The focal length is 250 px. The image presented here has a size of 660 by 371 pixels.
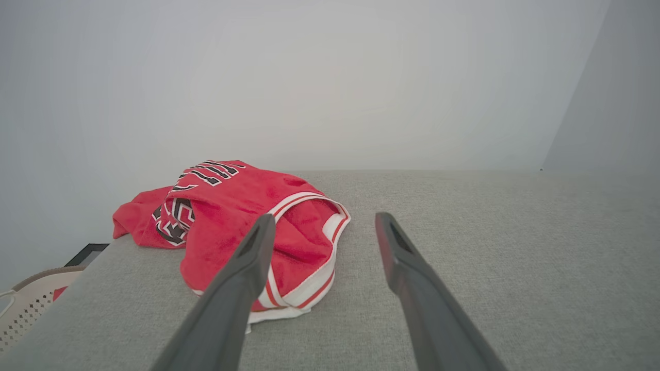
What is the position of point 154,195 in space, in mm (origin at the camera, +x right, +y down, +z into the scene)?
(-262, -3, 369)

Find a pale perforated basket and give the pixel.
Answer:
(31, 304)

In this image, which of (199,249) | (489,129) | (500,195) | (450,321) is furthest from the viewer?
(489,129)

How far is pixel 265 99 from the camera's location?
0.591 metres

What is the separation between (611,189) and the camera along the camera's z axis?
38.9 centimetres

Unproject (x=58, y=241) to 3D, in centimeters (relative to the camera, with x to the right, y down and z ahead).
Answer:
(-81.3, 13.1, 70.8)

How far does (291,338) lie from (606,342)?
25.2 centimetres

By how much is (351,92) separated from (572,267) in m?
0.506

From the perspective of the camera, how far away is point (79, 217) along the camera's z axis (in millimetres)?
752

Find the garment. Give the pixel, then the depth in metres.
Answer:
(232, 222), 0.207 metres

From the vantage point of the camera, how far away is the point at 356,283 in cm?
23.9

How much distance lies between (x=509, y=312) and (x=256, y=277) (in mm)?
231

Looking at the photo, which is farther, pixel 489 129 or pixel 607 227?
pixel 489 129

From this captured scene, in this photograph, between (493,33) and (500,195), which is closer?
(500,195)

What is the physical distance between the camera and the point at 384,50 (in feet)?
1.790

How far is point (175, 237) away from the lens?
0.919 ft

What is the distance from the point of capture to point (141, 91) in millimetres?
578

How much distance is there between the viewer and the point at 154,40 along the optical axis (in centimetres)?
52.5

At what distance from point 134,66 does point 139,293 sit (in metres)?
0.559
